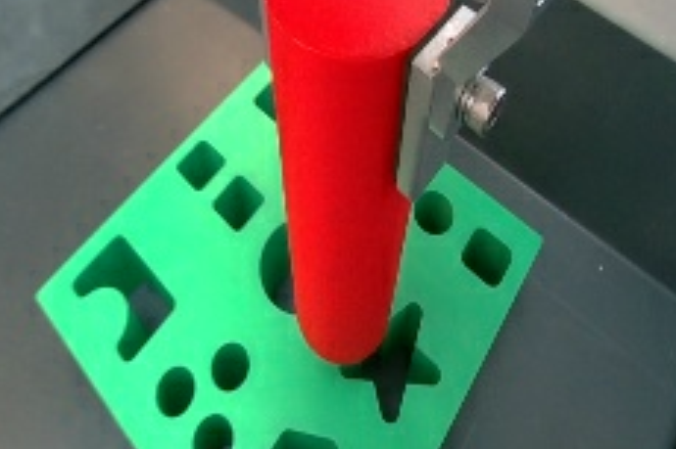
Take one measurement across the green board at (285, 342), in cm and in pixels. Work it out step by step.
Physical size ≈ 23.5 cm
Opposite edges: (93, 235), (444, 431)
Apparent size = √((444 - 93)² + (431 - 235)²) = 402 px
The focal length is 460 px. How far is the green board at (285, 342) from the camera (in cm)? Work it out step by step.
Distance = focal length × physical size / apparent size = 460 × 23.5 / 402 = 26.9 cm
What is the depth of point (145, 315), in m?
0.326
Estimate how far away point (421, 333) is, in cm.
26.7
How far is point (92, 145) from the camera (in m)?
0.398
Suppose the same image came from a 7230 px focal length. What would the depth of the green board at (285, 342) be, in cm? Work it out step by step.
Distance = focal length × physical size / apparent size = 7230 × 23.5 / 402 = 422.6 cm
